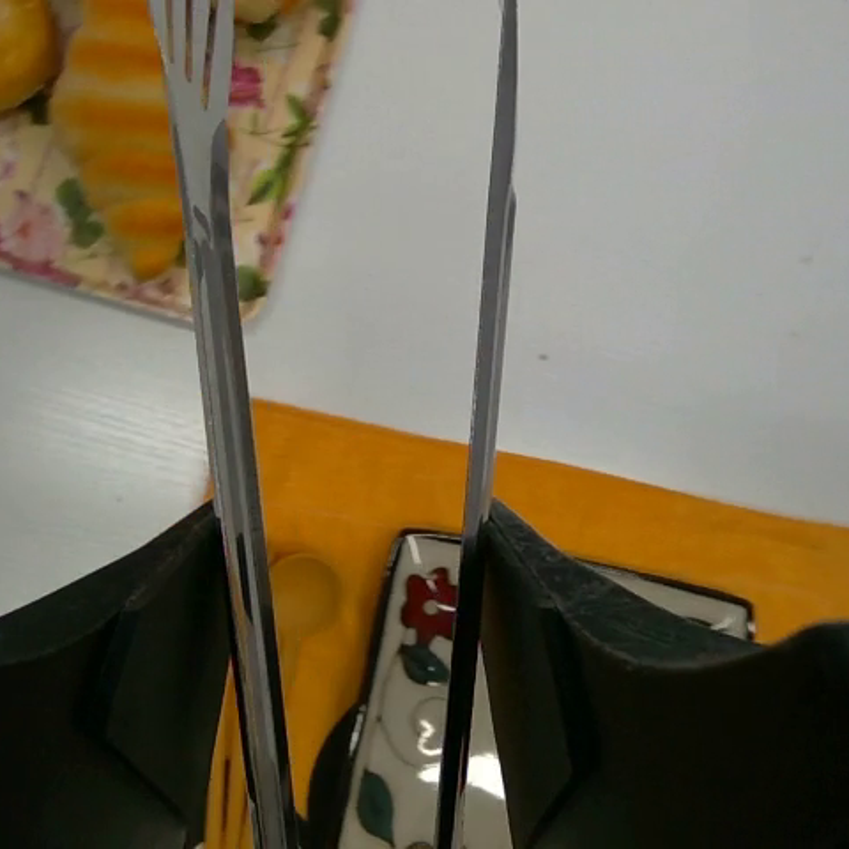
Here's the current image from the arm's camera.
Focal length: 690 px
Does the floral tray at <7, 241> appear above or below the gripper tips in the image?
Above.
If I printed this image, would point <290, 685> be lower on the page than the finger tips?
Yes.
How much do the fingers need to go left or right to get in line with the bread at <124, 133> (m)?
Left: 0.111 meters.
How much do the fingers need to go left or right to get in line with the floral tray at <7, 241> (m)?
Left: 0.184 meters.
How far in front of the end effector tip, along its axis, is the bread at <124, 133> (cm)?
Approximately 21.9 centimeters.
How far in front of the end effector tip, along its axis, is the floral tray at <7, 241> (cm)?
Approximately 21.3 centimeters.
